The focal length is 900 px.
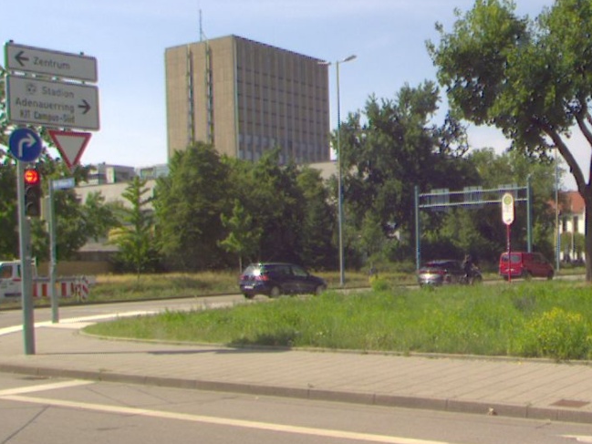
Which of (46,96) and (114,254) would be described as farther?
(114,254)

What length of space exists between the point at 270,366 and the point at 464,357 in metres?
2.84

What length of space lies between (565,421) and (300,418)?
2.83m

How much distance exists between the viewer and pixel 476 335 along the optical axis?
13.5 meters

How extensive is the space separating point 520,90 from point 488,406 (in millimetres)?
19467

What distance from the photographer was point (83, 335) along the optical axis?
1938 cm

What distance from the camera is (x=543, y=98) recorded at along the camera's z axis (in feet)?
90.4

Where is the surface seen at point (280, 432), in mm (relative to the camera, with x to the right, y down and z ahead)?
(-129, 1954, 8680)

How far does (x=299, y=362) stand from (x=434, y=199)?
64.6m

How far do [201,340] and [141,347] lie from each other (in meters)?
1.04

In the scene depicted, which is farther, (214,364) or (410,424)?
(214,364)

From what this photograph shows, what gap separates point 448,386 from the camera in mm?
10741

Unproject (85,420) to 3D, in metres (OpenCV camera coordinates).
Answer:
(-2.19, 2.04, 9.87)

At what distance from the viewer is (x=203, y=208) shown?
242ft

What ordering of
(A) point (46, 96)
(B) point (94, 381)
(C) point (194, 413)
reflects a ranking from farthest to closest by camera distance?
(A) point (46, 96) → (B) point (94, 381) → (C) point (194, 413)

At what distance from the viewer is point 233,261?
77.5 meters

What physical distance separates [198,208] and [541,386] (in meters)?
64.1

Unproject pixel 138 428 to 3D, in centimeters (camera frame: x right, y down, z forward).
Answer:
(-155, 201, 928)

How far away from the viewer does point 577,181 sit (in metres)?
29.1

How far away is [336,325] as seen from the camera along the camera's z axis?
16.5m

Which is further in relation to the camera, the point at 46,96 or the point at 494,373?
the point at 46,96

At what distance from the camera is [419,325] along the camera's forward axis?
16.6 meters

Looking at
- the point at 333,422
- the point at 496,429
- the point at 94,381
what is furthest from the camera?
the point at 94,381
